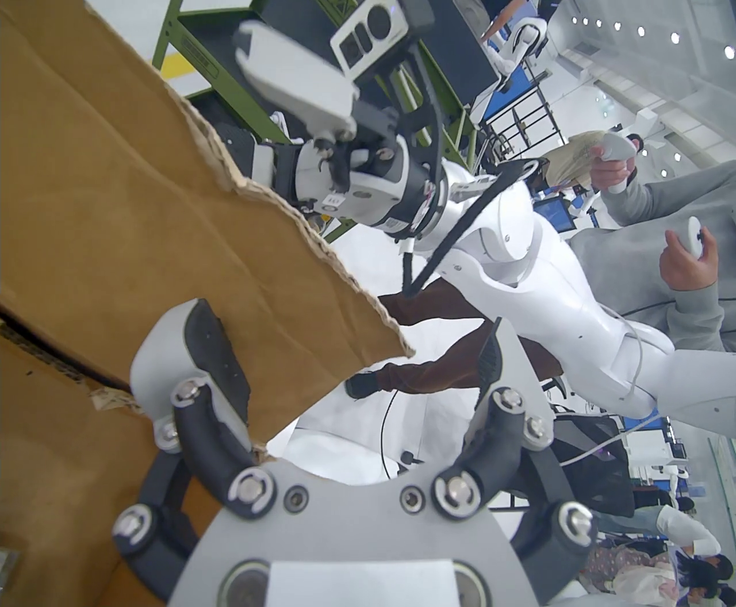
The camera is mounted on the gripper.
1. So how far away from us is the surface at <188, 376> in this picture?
8.4 cm
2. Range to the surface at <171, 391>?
8.3 cm
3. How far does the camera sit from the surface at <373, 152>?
16.5 cm
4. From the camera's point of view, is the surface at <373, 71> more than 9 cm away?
yes
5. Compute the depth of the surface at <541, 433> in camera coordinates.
7.8 cm
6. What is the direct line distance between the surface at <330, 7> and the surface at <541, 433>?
73.8 cm
